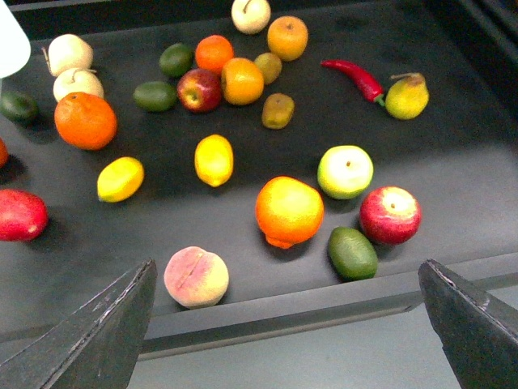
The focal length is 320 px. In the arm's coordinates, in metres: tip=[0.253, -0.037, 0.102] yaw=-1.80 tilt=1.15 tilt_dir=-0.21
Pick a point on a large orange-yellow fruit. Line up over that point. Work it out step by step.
Large orange-yellow fruit: at (288, 210)
Going straight down, the gripper lands at: (272, 388)
Error right in the image ≈ 0.021 m
Error up in the image ≈ 0.196 m
Image right, in the arm's axes = (cos(yaw), sin(yaw)) = (cos(-1.80), sin(-1.80)) = (-0.227, -0.974)
Image up, in the arm's axes = (-sin(yaw), cos(yaw)) = (0.974, -0.227)
Move = error right · image right + error up · image up = 0.021 · (-0.227, -0.974) + 0.196 · (0.974, -0.227) = (0.186, -0.065) m
Goal = tip + move = (0.253, -0.037) + (0.186, -0.065) = (0.439, -0.102) m
Length of the move = √(0.186² + (-0.065)²) = 0.197 m
Lined up to begin with (within 0.02 m)? 0.197 ≥ 0.02, so no
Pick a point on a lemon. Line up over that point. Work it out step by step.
Lemon: at (213, 159)
Going straight down, the gripper lands at: (272, 388)
Error right in the image ≈ -0.091 m
Error up in the image ≈ 0.306 m
Image right, in the arm's axes = (cos(yaw), sin(yaw)) = (cos(-1.80), sin(-1.80)) = (-0.227, -0.974)
Image up, in the arm's axes = (-sin(yaw), cos(yaw)) = (0.974, -0.227)
Move = error right · image right + error up · image up = -0.091 · (-0.227, -0.974) + 0.306 · (0.974, -0.227) = (0.319, 0.019) m
Goal = tip + move = (0.253, -0.037) + (0.319, 0.019) = (0.572, -0.018) m
Length of the move = √(0.319² + 0.019²) = 0.320 m
Lined up to begin with (within 0.02 m)? 0.320 ≥ 0.02, so no
